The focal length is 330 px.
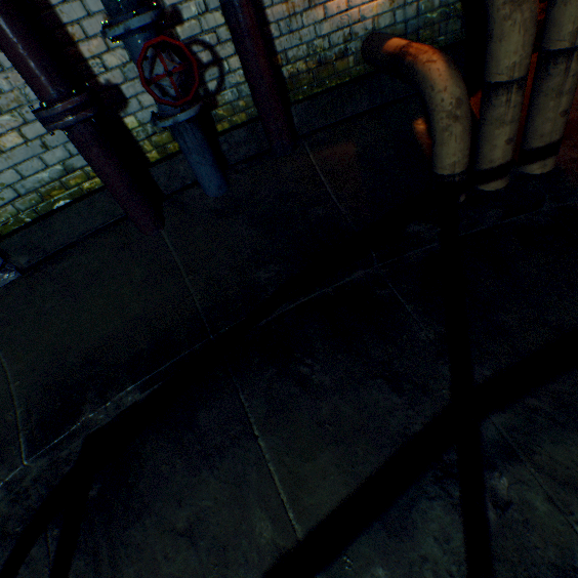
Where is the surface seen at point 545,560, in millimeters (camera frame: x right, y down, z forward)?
(816, 860, 1014)

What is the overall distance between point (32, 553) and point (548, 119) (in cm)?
347

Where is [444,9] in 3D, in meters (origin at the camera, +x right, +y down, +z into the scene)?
(1.20, -2.14, 2.44)

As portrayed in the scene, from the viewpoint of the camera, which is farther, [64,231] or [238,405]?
[64,231]

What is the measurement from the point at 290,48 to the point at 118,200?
171 cm

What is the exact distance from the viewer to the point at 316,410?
1.58 metres

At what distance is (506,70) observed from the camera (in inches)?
64.1

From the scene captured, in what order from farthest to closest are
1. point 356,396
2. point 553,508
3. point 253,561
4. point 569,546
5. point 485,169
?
point 485,169
point 356,396
point 253,561
point 553,508
point 569,546

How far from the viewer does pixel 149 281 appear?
95.2 inches

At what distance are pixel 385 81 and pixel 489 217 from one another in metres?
1.48

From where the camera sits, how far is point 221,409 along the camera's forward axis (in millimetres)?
1745

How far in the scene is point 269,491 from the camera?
1.41 m

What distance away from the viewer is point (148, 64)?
1.95 metres

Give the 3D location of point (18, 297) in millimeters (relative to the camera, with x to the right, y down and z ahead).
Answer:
(-1904, 62, 2414)

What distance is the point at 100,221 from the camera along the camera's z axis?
2639 millimetres

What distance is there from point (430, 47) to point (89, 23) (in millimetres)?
2088

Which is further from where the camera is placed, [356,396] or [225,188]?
[225,188]

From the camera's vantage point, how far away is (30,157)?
2322mm

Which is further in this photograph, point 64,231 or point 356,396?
point 64,231

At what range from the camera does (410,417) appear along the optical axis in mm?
1426

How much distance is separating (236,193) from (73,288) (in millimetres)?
1384

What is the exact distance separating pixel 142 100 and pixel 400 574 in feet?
9.92

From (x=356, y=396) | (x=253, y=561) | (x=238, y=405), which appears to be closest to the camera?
(x=253, y=561)
